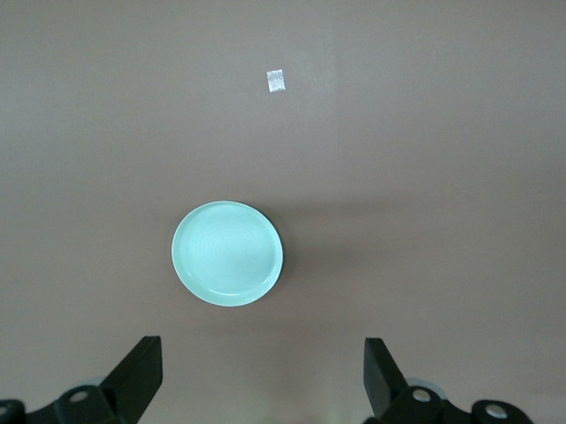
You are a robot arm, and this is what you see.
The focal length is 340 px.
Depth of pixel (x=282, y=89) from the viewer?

It's about 516 millimeters away.

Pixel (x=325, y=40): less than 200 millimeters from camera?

nope

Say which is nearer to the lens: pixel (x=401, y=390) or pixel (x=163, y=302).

It looks like pixel (x=401, y=390) is nearer.

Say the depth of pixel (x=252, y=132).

The camera is 535 millimeters from pixel (x=252, y=132).

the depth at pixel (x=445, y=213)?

Its depth is about 562 millimeters.

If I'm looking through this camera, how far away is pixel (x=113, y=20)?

Depth: 496 millimeters.

